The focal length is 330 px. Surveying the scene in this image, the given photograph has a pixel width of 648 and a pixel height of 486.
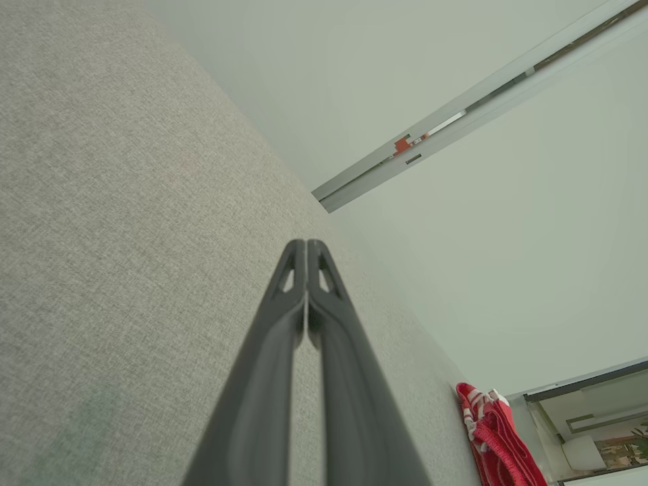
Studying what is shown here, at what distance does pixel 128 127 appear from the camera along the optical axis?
220mm

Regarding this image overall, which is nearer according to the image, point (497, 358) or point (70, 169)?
point (70, 169)

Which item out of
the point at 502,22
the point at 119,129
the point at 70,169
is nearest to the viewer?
the point at 70,169

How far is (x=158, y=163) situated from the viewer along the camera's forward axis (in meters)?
0.228

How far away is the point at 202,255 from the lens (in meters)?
0.224

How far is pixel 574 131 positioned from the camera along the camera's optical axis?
0.682 m

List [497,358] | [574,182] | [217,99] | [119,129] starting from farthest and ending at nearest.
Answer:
[497,358]
[574,182]
[217,99]
[119,129]

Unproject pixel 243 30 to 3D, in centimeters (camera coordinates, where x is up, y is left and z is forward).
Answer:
(40.9, 15.3, 60.2)

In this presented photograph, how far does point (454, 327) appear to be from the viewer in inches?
40.48

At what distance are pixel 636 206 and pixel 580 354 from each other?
51.8 cm

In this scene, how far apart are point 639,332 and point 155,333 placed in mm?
1295

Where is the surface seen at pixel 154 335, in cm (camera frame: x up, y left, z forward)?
(-5.0, 9.2, 17.3)

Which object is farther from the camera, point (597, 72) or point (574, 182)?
point (574, 182)

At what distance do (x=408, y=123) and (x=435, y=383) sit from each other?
0.494 metres

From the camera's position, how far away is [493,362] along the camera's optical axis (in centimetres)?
110.8

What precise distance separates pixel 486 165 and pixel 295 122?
0.421 meters

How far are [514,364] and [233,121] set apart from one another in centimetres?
115.6

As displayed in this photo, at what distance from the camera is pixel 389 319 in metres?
0.465

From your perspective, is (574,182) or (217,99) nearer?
(217,99)

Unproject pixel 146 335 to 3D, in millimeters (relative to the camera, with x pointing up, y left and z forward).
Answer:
(-50, 95, 170)

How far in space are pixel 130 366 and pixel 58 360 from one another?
3.2 centimetres

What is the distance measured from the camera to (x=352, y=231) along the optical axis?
0.856 metres

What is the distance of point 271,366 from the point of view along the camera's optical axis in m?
0.064
